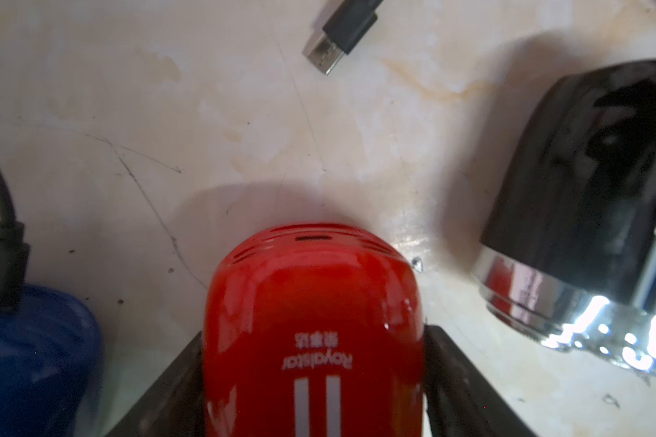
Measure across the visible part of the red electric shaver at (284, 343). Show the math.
Actual size: about 5.2 cm
Edge pixels: (203, 343), (424, 343)
Apparent size = 424 - 203 = 221 px
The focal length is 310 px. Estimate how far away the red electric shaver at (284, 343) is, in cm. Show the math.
Depth = focal length * actual size / apparent size = 310 * 5.2 / 221 = 7.3 cm
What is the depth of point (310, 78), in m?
0.09
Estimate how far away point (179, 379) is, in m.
0.07
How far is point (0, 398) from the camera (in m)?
0.07
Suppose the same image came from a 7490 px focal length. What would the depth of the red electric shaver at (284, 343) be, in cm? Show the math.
Depth = focal length * actual size / apparent size = 7490 * 5.2 / 221 = 176.2 cm
